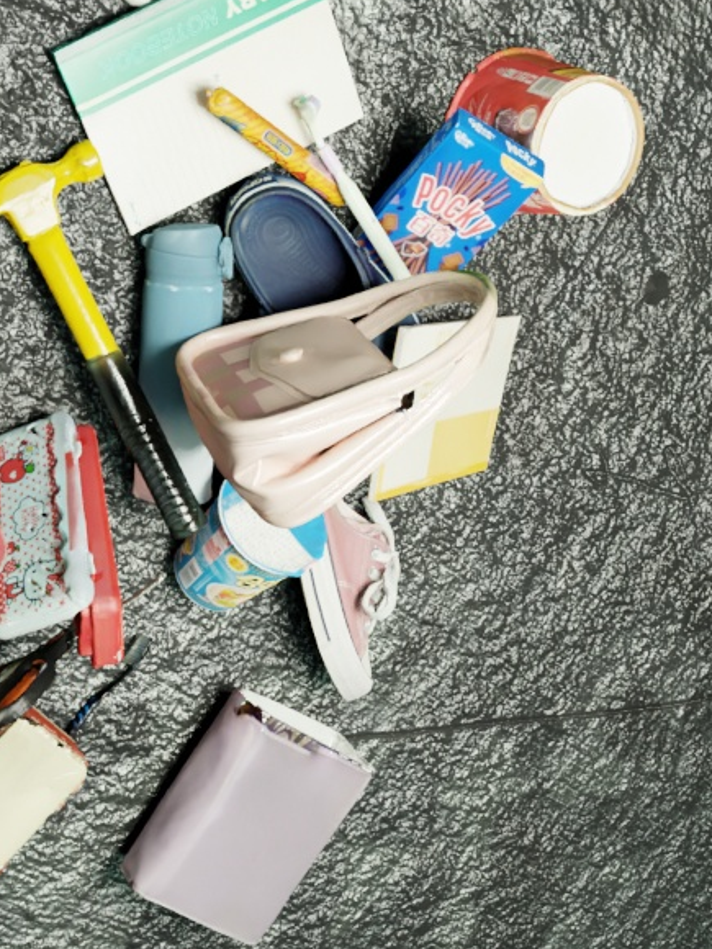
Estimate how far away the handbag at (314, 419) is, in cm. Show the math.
Edges: (182, 395), (497, 312)
Physical size ≈ 23.3 cm
Apparent size = √((497 − 182)² + (395 − 312)²) = 326 px
Focal length ≈ 1500 px
Distance from the camera = focal length × physical size / apparent size = 1500 × 23.3 / 326 = 107.2 cm
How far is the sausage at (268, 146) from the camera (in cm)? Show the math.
Edges: (202, 94), (344, 200)
Physical size ≈ 13.5 cm
Apparent size = √((344 − 202)² + (200 − 94)²) = 177 px
Distance from the camera = focal length × physical size / apparent size = 1500 × 13.5 / 177 = 114.4 cm
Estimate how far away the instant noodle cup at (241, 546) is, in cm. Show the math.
Edges: (176, 583), (324, 519)
Physical size ≈ 13.0 cm
Apparent size = √((324 − 176)² + (583 − 519)²) = 161 px
Distance from the camera = focal length × physical size / apparent size = 1500 × 13.0 / 161 = 121.1 cm
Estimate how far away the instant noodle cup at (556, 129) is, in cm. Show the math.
Edges: (447, 115), (642, 115)
Physical size ≈ 15.9 cm
Apparent size = 642 − 447 = 195 px
Distance from the camera = focal length × physical size / apparent size = 1500 × 15.9 / 195 = 122.3 cm
